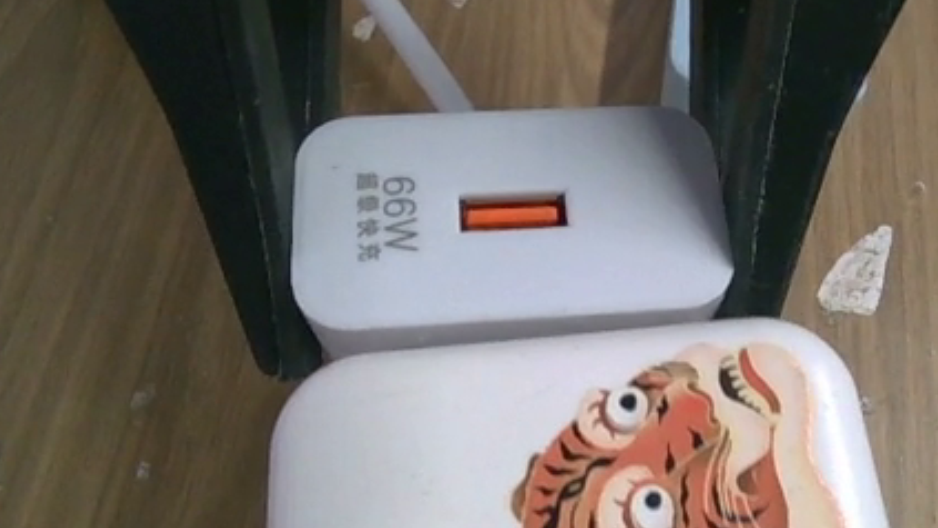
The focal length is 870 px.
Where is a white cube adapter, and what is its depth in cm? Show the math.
Location: (475, 227)
Opposite edges: (293, 243), (719, 199)
Apparent span = √((719 - 293)² + (243 - 199)²) = 428 px
Physical span ≈ 4.9 cm
Depth = focal length · physical span / apparent span = 870 · 4.9 / 428 = 10.0 cm
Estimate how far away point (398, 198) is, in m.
0.100
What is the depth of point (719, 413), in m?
0.080
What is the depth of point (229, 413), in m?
0.171
